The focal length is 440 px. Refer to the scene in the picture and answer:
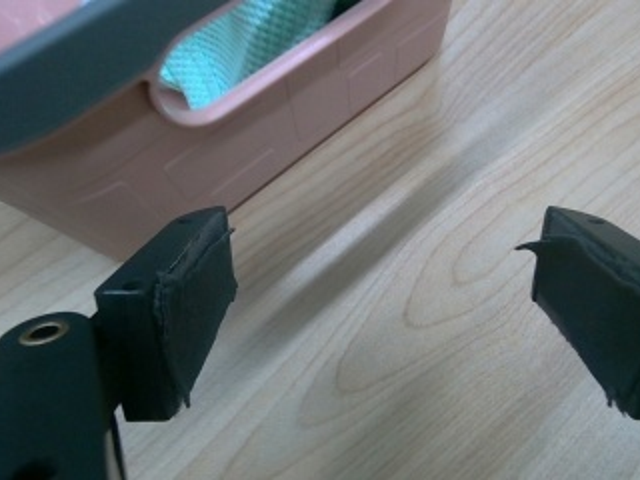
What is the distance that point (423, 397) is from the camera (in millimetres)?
131

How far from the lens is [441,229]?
0.501 ft

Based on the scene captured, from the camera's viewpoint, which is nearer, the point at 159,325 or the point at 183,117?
the point at 159,325

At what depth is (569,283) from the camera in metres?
0.088

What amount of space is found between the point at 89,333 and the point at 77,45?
2.09 inches

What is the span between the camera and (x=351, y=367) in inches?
5.42

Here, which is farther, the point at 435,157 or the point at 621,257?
the point at 435,157

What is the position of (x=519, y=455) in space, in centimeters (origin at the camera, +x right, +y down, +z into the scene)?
(5.8, 6.2, 12.0)

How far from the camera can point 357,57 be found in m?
0.143

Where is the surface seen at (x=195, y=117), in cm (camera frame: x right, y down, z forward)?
(-3.3, -3.3, 11.8)

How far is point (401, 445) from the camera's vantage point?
12.6 centimetres

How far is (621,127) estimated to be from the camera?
159mm

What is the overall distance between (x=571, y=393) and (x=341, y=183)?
104 millimetres

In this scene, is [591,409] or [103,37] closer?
[103,37]

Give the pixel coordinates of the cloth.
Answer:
(249, 39)

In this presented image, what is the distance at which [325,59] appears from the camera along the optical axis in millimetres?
133

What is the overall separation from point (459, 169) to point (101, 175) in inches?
4.66

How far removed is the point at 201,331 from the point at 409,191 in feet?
0.324
